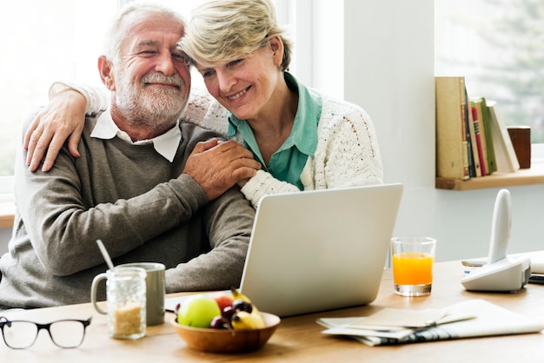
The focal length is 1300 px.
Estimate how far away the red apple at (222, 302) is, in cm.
205.1
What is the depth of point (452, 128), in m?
3.920
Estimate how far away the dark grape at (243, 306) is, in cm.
200.6
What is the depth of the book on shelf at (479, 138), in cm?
404.3
